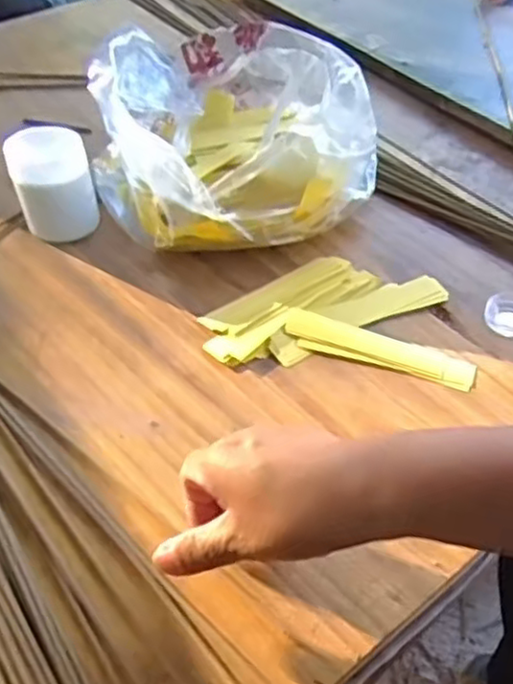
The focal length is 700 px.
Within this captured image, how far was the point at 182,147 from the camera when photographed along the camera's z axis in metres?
0.61

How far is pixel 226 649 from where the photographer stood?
1.111 feet

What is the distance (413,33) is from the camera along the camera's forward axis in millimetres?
766

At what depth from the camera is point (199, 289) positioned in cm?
52.8

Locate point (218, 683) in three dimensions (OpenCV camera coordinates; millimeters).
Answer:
(-19, 164, 326)

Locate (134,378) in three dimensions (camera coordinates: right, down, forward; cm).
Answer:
(-7.8, 2.5, 46.6)

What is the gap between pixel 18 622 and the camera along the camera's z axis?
13.84 inches

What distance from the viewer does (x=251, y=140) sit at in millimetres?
639

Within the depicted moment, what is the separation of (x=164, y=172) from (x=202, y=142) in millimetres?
133

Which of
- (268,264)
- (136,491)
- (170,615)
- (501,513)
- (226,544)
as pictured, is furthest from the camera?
(268,264)

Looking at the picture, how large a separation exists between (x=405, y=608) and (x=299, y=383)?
0.541ft

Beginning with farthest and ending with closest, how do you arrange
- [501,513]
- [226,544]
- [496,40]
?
1. [496,40]
2. [226,544]
3. [501,513]

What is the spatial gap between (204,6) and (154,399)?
1.937ft

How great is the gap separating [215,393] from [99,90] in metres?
0.26

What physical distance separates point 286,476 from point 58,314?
270mm

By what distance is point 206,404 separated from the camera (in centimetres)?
44.8

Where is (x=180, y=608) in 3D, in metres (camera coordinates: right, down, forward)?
(-0.039, 0.137, 0.353)

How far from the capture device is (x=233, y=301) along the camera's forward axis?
512mm

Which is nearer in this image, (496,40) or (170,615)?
(170,615)

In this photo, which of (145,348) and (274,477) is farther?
(145,348)

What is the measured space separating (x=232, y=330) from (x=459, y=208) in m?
0.22

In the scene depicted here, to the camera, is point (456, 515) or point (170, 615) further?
point (170, 615)

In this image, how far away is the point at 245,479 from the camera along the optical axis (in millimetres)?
310
